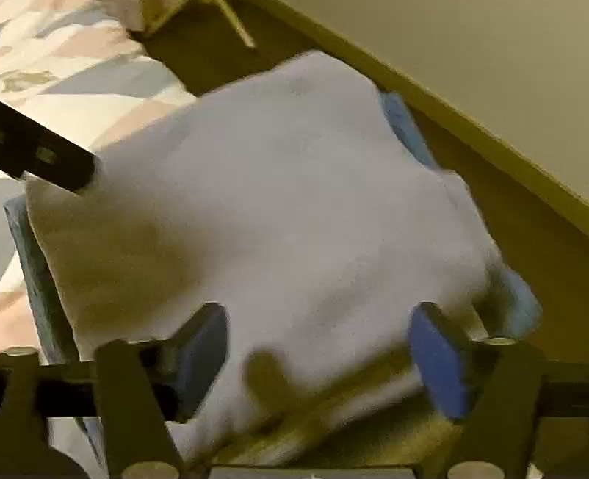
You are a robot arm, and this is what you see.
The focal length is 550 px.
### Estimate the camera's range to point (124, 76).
about 65.9cm

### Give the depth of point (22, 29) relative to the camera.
about 84.1cm

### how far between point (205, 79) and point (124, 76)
about 116.5cm

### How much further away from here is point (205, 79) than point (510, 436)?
about 170.8cm

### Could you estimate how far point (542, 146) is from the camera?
about 129.8cm

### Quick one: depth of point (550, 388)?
about 8.2cm

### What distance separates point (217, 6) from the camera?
about 207.3cm

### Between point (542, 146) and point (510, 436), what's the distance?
about 139.9cm

